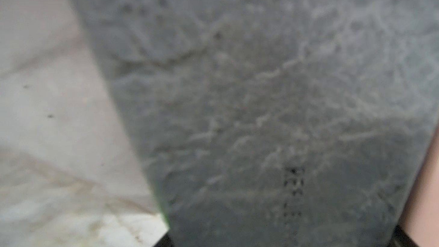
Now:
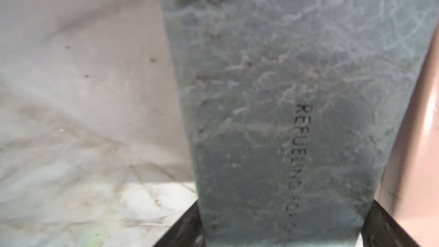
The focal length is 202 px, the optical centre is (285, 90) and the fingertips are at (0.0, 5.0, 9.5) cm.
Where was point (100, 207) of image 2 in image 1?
[76, 244]
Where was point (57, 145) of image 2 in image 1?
[24, 185]
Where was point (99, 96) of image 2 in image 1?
[67, 136]
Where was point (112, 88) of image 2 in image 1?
[80, 128]
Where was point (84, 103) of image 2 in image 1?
[50, 143]
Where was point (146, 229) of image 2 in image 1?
out of view
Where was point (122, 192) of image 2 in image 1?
[99, 230]
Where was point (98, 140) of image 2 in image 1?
[69, 179]
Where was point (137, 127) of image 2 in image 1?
[111, 167]
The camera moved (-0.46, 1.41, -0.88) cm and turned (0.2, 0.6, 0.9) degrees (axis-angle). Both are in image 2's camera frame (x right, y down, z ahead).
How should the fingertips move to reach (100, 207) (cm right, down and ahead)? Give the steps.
Same point in image 1: (76, 244)
Lens distortion: small
Corrected for the turn = (76, 244) rotated by (-0.2, -0.6, -0.9) degrees = (73, 250)
Parallax in y = 250 - 207 = 43 px
Pixels from centre = 250 - 90 = 160 px
Depth = (focal length * move down - pixels from centre * move ahead) / parallax = (202 * 1.41 - 160 * (-0.88)) / 43 = (284.82 - (-140.8)) / 43 = 425.62 / 43 = 9.9 cm
Right of the camera ≈ -9.1 cm
Down from the camera ≈ 5.4 cm
From the fingertips = (right, down, depth) - fingertips = (-9.1, 5.4, 9.9) - (0.0, 5.0, 9.5) = (-9.1, 0.4, 0.4) cm
If I closed now, would that point be between the fingertips? no
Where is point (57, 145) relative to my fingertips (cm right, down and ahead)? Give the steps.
Same point in image 1: (24, 185)
Lens distortion: small
Corrected for the turn = (24, 185) rotated by (-0.2, -0.6, -0.9) degrees = (19, 191)
Parallax in y = 191 - 145 = 46 px
Pixels from centre = 191 - 90 = 101 px
Depth = (focal length * move down - pixels from centre * move ahead) / parallax = (202 * 1.41 - 101 * (-0.88)) / 46 = (284.82 - (-88.88)) / 46 = 373.7 / 46 = 8.1 cm
Right of the camera = (x - centre x) * depth / focal length = (57 - 285) * 8.1 / 202 = -9.1 cm
Down from the camera = (y - centre y) * depth / focal length = (145 - 90) * 8.1 / 202 = 2.2 cm
From the fingertips = (right, down, depth) - fingertips = (-9.1, 2.2, 8.1) - (0.0, 5.0, 9.5) = (-9.1, -2.8, -1.4) cm
If I closed now, would that point be between the fingertips? no
